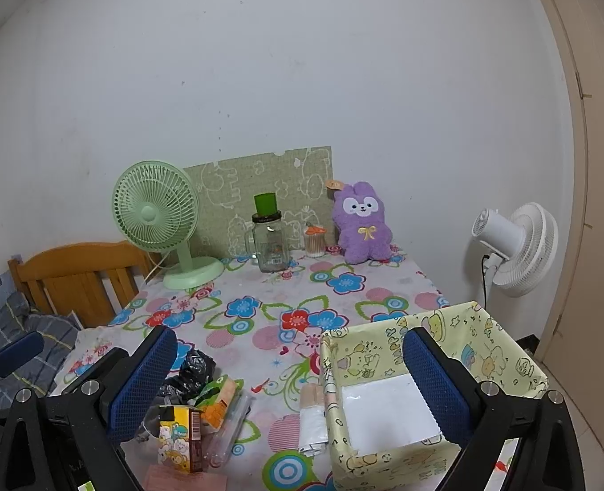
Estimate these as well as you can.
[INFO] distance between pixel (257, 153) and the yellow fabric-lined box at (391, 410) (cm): 66.7
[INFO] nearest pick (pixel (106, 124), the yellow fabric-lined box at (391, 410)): yellow fabric-lined box at (391, 410)
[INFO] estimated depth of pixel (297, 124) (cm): 68.8
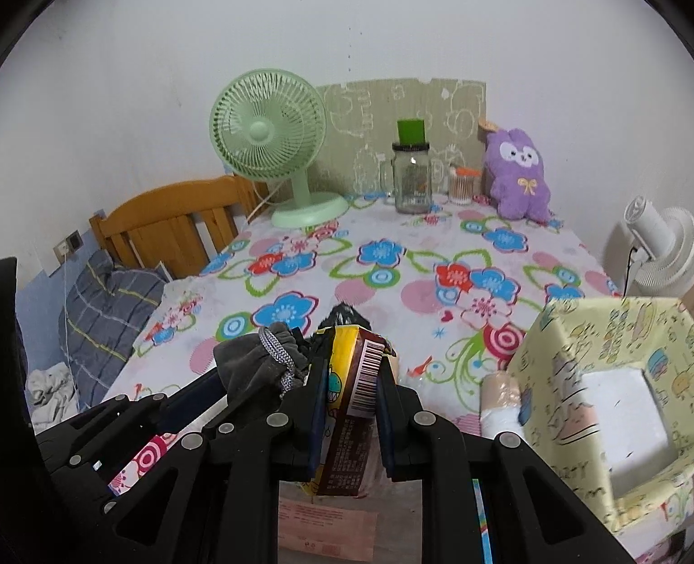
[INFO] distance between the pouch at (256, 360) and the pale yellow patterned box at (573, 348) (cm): 18.8
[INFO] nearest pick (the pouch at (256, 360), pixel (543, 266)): pouch at (256, 360)
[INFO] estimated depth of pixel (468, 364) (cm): 24.1
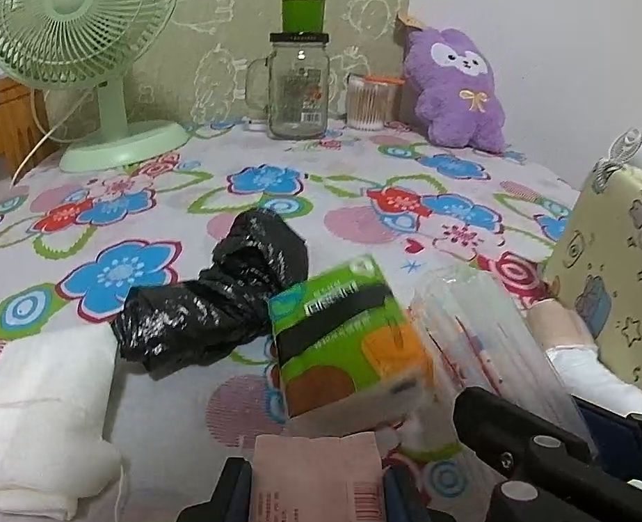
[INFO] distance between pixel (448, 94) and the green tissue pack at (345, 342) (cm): 50.1
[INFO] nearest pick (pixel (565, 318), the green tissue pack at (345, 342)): green tissue pack at (345, 342)
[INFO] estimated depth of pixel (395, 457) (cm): 14.7
